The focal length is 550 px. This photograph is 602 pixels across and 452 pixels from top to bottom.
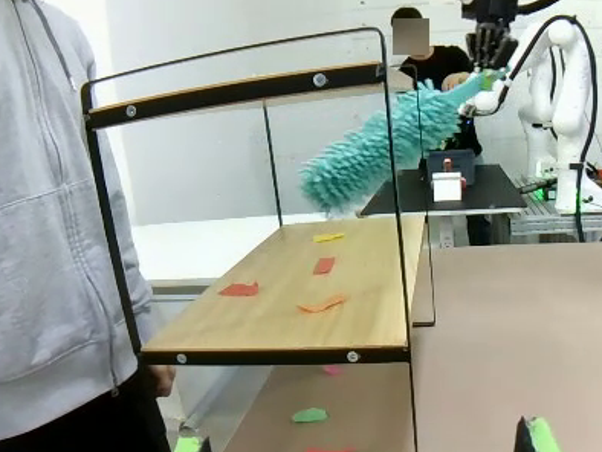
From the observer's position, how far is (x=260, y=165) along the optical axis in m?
3.291

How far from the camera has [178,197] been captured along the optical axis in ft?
7.686

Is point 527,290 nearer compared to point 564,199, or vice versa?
point 527,290

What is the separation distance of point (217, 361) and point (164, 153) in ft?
6.515

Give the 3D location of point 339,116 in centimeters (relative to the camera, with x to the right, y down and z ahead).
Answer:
(23.7, -67.8, 339.0)

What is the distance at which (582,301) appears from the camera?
2.496 ft

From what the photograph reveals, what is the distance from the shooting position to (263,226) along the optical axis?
5.017ft

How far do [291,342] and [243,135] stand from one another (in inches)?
109.11

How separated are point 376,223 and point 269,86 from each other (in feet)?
1.343

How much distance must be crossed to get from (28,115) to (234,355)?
0.374 m

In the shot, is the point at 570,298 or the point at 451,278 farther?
the point at 451,278

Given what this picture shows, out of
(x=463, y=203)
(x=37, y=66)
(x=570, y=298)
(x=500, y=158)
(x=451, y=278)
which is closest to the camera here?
(x=37, y=66)

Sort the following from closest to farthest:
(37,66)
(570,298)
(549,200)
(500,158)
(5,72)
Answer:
(5,72) → (37,66) → (570,298) → (549,200) → (500,158)

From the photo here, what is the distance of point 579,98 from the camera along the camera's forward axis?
180.3 cm

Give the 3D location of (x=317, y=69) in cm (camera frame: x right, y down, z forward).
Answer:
(0.9, -9.1, 31.3)

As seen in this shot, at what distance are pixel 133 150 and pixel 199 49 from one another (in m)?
0.811

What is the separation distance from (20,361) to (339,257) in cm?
35.6

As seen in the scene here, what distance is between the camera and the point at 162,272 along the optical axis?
1.213 m

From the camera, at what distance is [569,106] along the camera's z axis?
71.79 inches

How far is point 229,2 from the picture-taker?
2.967 m

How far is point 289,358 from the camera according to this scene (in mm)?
369

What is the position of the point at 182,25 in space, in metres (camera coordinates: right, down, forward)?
(-0.551, -0.940, 2.439)

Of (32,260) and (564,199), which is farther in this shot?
(564,199)
